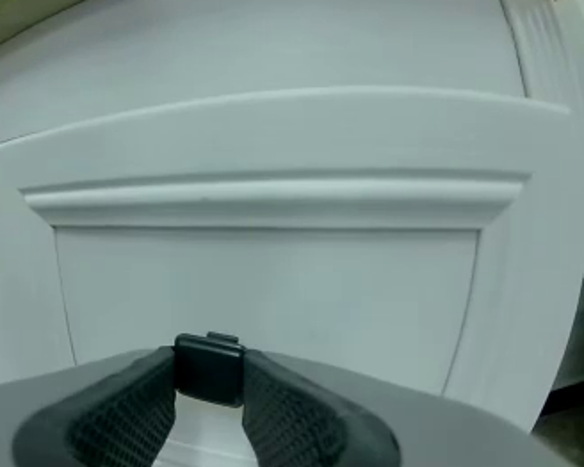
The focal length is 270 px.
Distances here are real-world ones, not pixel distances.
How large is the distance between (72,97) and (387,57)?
0.554ft

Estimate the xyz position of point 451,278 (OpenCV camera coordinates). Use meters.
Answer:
(0.070, 0.020, 0.117)

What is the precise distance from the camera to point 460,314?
4.69 inches

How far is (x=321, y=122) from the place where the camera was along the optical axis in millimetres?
97

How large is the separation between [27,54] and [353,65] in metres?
0.209

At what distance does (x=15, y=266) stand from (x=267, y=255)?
5.76 inches

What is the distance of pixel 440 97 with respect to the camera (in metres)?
0.095

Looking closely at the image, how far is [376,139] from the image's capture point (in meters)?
0.098

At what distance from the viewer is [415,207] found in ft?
0.346

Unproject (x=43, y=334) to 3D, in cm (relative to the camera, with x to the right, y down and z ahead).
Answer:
(-14.0, 6.4, 11.0)

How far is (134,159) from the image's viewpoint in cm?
9.4

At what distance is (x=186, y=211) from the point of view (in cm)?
10.1

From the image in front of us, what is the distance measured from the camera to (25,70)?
10.5 centimetres

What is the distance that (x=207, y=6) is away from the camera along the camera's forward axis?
105 millimetres

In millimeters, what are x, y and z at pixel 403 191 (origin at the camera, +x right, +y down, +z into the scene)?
(42, -15, 102)

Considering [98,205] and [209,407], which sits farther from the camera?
[209,407]

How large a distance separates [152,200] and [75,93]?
94 millimetres

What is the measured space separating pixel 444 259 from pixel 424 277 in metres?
0.011

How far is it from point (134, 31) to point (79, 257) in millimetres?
126
